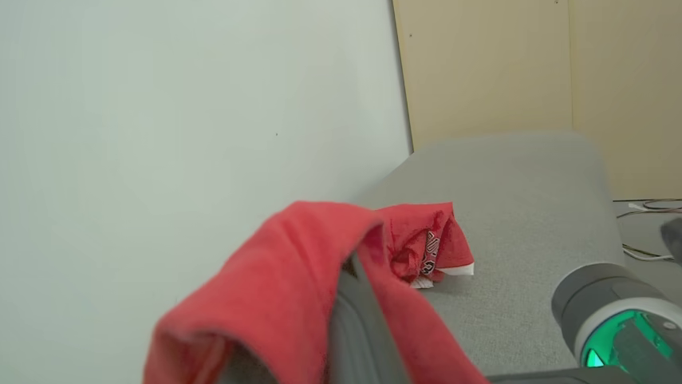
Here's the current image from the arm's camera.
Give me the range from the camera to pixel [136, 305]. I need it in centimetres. 55.1cm
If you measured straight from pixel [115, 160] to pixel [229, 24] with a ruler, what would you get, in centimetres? 37.7cm
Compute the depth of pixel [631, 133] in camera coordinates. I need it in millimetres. 1277mm
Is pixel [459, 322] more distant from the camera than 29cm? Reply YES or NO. YES
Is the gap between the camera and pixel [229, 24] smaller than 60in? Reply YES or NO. YES
